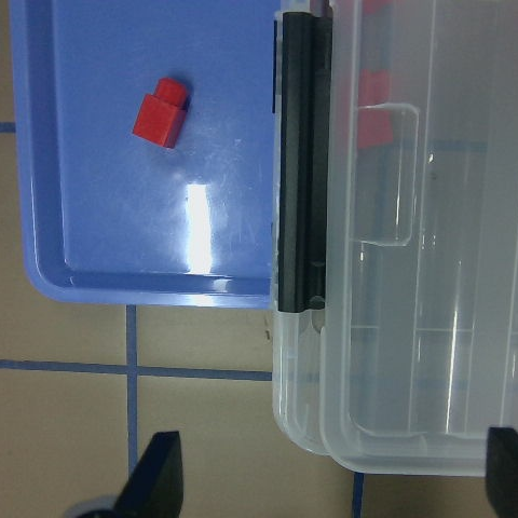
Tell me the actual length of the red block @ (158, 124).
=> 5.7 cm.
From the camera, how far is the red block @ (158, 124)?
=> 43.6 cm.
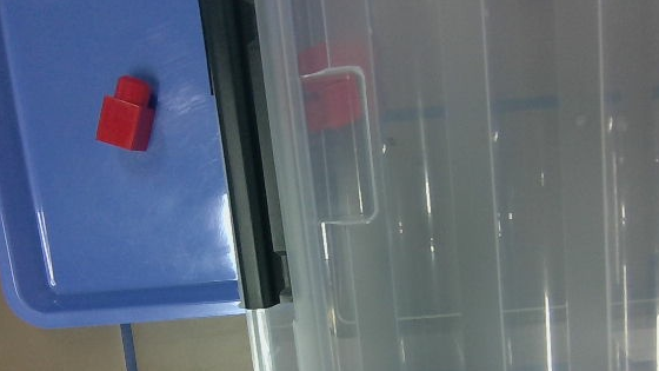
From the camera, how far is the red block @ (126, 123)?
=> 44.1 cm.
